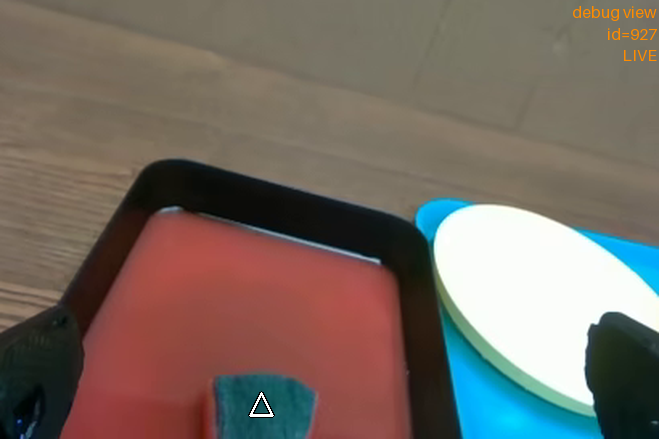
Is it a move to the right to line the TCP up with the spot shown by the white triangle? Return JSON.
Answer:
{"value": false}
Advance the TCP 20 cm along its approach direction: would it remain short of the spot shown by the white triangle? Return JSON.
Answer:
{"value": false}
